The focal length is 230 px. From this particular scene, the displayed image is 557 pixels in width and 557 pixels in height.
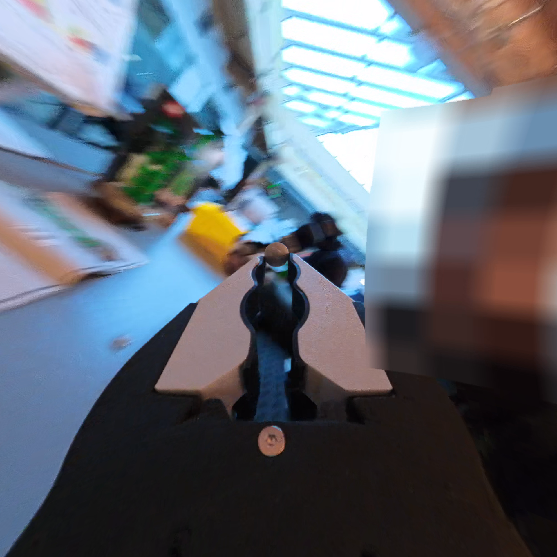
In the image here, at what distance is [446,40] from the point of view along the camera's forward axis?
194.8cm

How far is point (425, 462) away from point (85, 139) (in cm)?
343.9

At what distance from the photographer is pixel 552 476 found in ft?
0.630

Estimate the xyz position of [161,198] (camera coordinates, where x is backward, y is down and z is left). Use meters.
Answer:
(-0.594, -0.204, 0.298)

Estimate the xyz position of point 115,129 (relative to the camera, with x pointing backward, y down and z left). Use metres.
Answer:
(-2.515, -1.600, 1.756)

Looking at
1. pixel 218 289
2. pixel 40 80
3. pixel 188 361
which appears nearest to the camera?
pixel 188 361

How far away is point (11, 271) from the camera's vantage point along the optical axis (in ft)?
0.748

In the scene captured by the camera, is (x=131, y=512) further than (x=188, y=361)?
No

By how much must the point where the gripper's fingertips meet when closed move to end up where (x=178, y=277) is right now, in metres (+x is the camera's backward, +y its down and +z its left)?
(-0.311, 0.012, 0.197)

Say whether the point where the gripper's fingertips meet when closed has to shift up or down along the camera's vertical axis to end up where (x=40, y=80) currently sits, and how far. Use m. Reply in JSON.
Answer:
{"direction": "up", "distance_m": 0.278}

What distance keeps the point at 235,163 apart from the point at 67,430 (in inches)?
68.02

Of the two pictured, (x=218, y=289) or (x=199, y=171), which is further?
(x=199, y=171)

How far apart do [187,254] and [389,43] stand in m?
4.571

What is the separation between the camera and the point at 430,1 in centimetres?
189.0

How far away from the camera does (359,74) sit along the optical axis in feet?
13.240

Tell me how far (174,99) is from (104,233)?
31.3 cm

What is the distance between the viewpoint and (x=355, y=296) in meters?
1.571

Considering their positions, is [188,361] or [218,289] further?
[218,289]

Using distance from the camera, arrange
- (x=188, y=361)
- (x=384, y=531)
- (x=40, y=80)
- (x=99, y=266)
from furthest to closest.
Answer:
(x=40, y=80), (x=99, y=266), (x=188, y=361), (x=384, y=531)

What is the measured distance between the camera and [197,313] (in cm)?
9.0

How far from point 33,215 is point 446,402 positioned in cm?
45.5

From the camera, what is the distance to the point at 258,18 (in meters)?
4.009

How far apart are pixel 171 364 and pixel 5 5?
20.64 inches

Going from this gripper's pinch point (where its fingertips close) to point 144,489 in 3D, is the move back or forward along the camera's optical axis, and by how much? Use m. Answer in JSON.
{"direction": "back", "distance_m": 0.109}

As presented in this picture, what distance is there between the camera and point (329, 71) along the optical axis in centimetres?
439.6

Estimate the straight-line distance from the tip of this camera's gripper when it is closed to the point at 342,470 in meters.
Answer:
0.120

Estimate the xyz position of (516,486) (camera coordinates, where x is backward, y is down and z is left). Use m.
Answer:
(-0.201, 0.179, -0.205)
